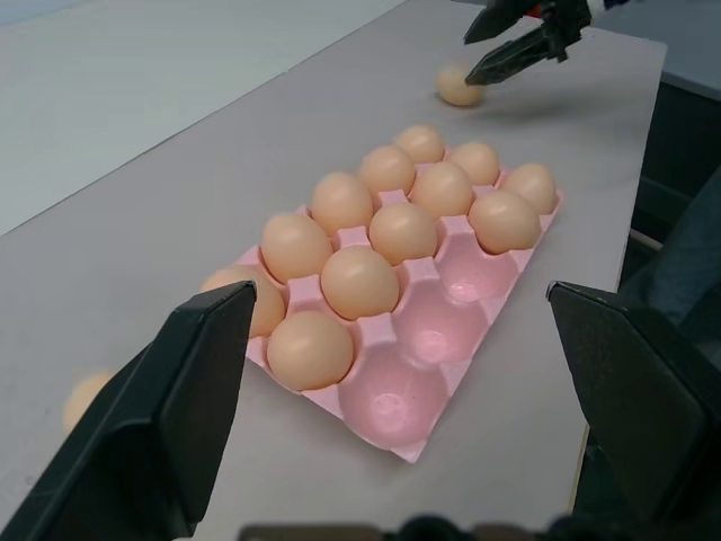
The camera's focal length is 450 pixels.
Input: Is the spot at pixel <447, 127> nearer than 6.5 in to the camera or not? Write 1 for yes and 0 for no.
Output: 0
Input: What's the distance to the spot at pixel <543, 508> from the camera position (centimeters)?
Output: 19.0 cm from the camera.
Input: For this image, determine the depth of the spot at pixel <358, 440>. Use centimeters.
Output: Looks like 20.9 cm.
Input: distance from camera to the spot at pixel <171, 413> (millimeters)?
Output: About 61 mm from the camera.
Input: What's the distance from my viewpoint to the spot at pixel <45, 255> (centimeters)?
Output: I'd estimate 28.0 cm.
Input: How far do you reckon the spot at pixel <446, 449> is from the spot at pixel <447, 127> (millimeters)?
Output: Around 301 mm, point to point.
